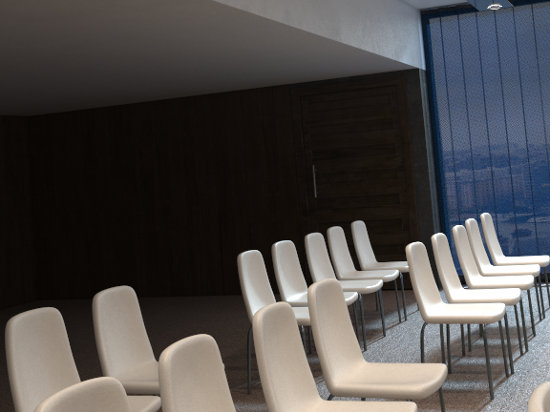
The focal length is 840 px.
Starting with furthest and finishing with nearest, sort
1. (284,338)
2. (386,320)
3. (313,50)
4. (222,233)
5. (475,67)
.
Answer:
(222,233)
(475,67)
(386,320)
(313,50)
(284,338)

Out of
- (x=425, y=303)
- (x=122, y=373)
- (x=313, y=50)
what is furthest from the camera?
(x=313, y=50)

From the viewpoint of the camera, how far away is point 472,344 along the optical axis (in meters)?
6.48

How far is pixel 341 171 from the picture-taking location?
31.8 ft

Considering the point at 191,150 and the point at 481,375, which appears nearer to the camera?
the point at 481,375

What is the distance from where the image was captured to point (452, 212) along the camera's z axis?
9393mm

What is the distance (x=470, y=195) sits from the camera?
930cm

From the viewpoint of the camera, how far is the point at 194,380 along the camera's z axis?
2.90 metres

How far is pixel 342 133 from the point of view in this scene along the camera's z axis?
31.7ft

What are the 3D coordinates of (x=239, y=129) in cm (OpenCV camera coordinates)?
(-43, -93, 1014)

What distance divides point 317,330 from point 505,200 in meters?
5.85

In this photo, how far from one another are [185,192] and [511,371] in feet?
18.9

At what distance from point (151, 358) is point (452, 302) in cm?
215

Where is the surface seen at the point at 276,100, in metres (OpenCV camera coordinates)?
(0.02, -1.26, 9.91)

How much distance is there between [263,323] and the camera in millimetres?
3281

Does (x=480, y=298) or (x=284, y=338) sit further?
(x=480, y=298)

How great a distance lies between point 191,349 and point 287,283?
3608 mm

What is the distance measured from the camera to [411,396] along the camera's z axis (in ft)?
11.9

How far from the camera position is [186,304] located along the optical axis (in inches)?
390

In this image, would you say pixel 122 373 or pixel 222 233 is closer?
pixel 122 373

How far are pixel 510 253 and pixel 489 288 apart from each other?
123 inches

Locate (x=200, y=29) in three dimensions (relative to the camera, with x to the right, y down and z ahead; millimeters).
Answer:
(-523, -1230, 5753)

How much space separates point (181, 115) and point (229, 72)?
230 centimetres
